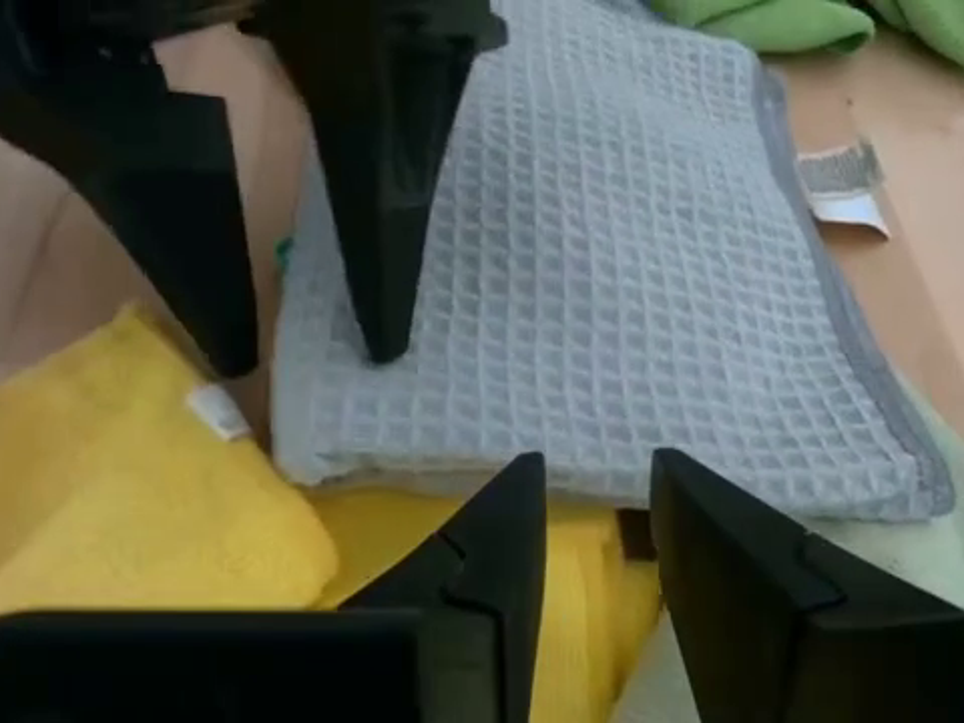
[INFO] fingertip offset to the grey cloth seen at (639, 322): 1.8 cm right, 0.5 cm up and 7.2 cm forward.
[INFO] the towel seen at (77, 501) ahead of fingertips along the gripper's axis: 2.3 cm.
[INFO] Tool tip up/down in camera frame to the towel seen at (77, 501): Down.
